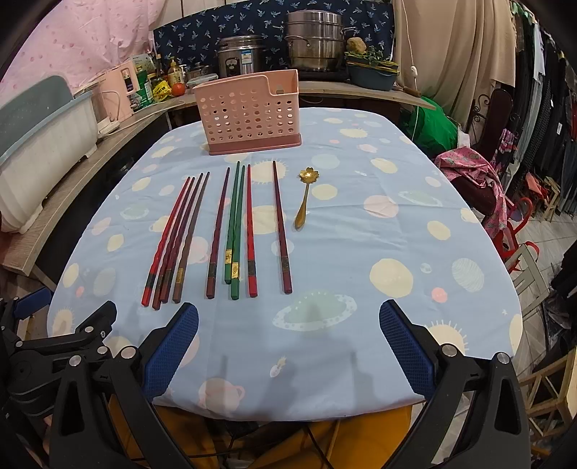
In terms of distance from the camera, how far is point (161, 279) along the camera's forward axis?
0.710 feet

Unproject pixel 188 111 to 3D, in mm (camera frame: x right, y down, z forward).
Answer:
(-449, -581, 793)

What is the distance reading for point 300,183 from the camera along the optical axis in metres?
0.317

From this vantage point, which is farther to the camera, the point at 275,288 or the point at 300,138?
the point at 300,138

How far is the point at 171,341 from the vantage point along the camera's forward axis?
7.8cm

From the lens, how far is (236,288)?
20.6 centimetres

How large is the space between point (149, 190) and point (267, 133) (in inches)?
9.50

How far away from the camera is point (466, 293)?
0.606 feet

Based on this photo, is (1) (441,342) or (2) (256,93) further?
(2) (256,93)

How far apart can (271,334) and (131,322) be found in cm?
15.6

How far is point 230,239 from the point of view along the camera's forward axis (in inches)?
9.78

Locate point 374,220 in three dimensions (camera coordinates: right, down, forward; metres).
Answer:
(0.104, -0.027, 0.261)

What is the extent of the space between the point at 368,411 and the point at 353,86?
1.022 metres

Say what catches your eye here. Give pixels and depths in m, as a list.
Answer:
- gold flower-bowl spoon (305, 196): 0.296 m
- rice cooker (239, 56): 0.754 m
- pink perforated utensil holder (249, 112): 0.339 m

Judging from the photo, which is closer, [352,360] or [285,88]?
[352,360]

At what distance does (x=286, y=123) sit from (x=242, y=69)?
785 millimetres

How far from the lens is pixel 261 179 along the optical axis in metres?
0.330

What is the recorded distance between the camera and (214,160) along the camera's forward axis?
38.7cm
